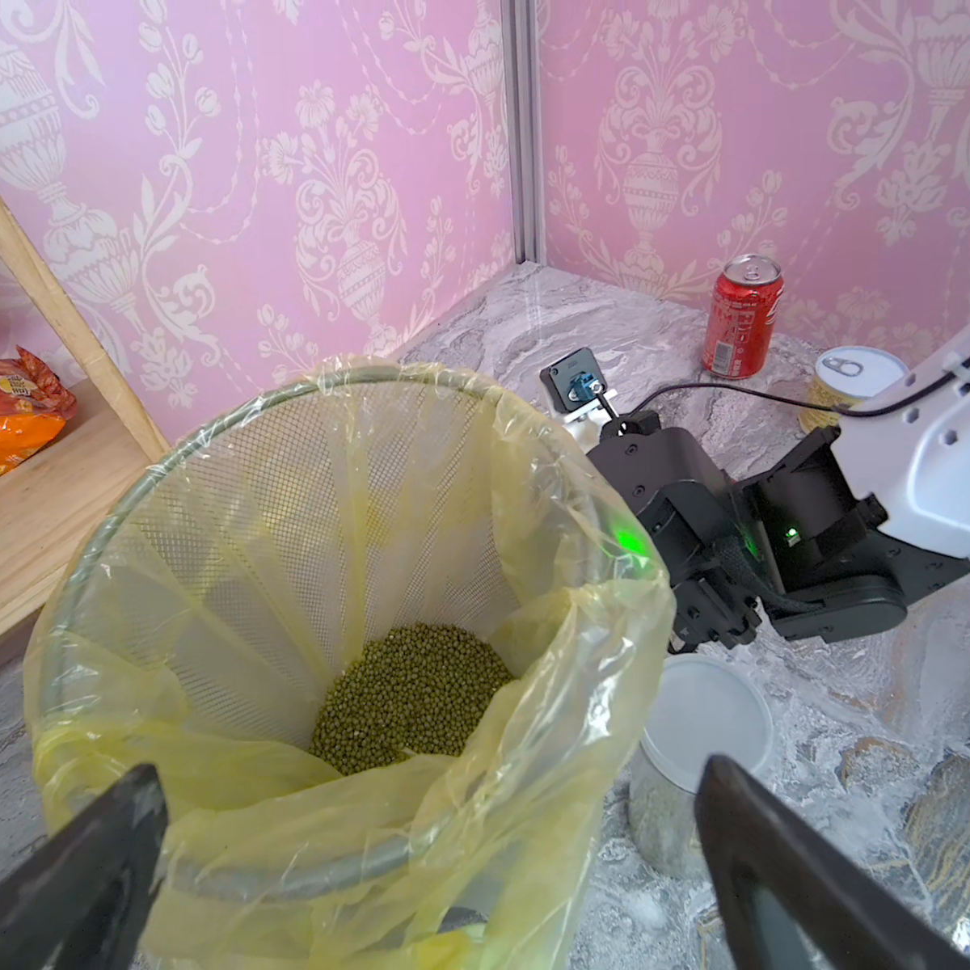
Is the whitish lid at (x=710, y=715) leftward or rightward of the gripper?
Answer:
From what I can see, right.
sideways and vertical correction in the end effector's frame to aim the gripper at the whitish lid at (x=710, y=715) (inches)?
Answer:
It's 5 inches right and 4 inches down in the gripper's frame.
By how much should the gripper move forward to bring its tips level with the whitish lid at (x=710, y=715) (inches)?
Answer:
Around 4 inches to go.
